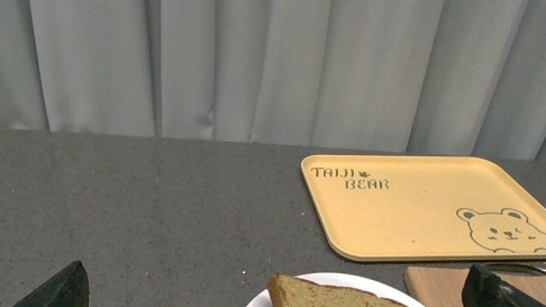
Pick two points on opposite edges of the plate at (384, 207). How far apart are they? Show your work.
Actual size ≈ 31.4 cm
Edges: (316, 208), (544, 208)
Size in the image = 544 - 316 = 228 px
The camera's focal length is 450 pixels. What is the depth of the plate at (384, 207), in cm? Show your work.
Depth = focal length * actual size / size in the image = 450 * 31.4 / 228 = 62.0 cm
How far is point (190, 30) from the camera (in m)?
0.62
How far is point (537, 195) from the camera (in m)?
0.65
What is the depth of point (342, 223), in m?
0.56
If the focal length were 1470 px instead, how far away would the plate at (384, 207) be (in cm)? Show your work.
Depth = focal length * actual size / size in the image = 1470 * 31.4 / 228 = 202.4 cm
